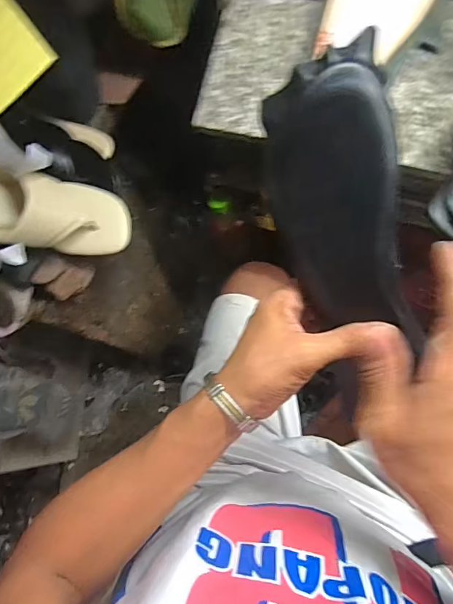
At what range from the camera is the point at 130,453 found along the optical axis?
1.126 feet

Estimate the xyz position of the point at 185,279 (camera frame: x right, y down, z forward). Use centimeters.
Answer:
(-11.9, -4.6, 112.9)

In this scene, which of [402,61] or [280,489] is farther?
[402,61]

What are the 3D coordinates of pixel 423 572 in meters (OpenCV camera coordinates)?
(0.171, 0.241, 0.368)

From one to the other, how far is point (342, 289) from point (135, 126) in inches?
30.88

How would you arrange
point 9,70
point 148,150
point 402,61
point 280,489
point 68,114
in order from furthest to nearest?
point 148,150, point 68,114, point 402,61, point 280,489, point 9,70

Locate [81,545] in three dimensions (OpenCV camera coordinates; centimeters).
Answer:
(-11.6, 19.5, 30.4)

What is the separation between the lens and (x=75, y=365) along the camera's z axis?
1.053m

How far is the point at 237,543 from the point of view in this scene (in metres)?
0.334

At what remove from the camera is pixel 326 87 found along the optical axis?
0.978 ft

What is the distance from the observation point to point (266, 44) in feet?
1.679

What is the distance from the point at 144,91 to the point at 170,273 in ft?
1.325

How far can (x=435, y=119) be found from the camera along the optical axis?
0.488 m

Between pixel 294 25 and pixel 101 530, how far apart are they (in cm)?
53.8

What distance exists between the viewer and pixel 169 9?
538 mm

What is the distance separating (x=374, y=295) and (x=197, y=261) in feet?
2.664

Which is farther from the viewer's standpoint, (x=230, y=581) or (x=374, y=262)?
(x=374, y=262)

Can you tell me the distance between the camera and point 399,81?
19.38 inches

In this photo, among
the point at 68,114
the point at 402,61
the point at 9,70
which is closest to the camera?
the point at 9,70

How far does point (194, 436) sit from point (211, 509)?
0.288 feet

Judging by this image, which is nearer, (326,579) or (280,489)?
(326,579)

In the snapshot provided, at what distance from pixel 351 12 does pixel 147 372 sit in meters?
0.813

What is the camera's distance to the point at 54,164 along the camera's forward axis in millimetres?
543
